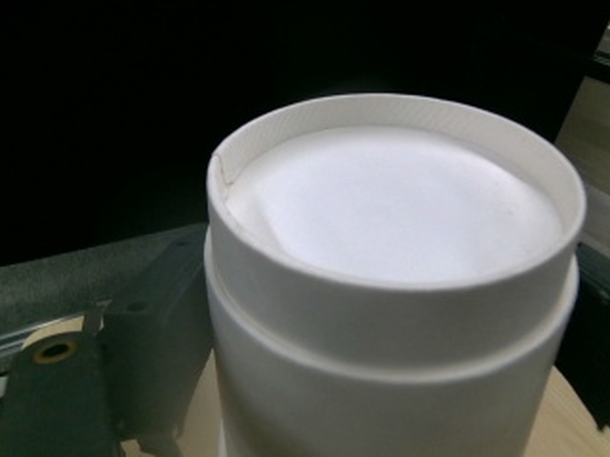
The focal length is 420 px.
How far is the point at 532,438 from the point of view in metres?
0.378

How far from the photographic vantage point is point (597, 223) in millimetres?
1607

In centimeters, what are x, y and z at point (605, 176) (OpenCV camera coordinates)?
(103.0, -18.1, 134.2)

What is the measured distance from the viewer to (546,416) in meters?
0.393

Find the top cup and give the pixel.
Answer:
(389, 277)

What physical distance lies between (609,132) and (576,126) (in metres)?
0.117

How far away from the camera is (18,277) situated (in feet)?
5.042

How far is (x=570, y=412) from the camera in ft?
1.290

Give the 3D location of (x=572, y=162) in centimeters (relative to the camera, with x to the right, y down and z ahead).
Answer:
(97.8, -24.1, 143.8)

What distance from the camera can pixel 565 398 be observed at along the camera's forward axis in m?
0.404

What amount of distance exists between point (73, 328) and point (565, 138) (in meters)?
1.608

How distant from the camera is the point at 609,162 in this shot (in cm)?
131.8

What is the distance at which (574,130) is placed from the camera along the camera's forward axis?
1.404 meters
